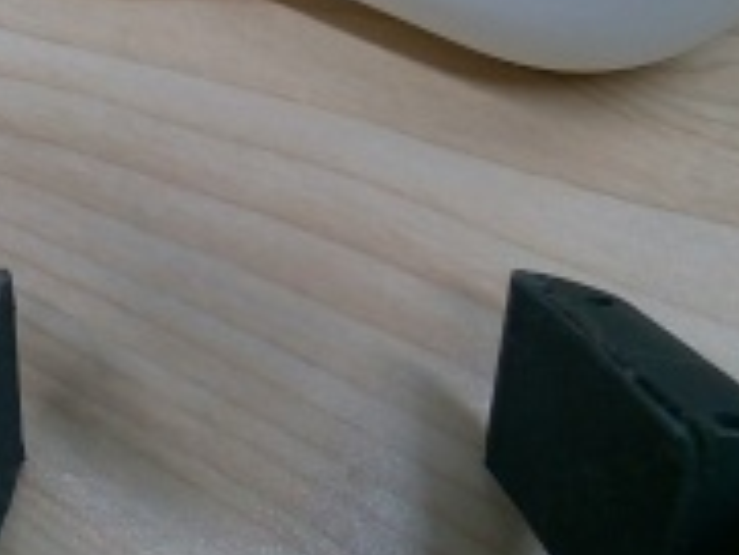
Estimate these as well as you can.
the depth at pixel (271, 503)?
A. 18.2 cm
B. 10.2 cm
B.
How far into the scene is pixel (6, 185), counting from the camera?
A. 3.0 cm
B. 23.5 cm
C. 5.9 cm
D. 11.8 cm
D.
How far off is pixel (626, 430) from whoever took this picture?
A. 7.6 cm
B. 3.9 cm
A.
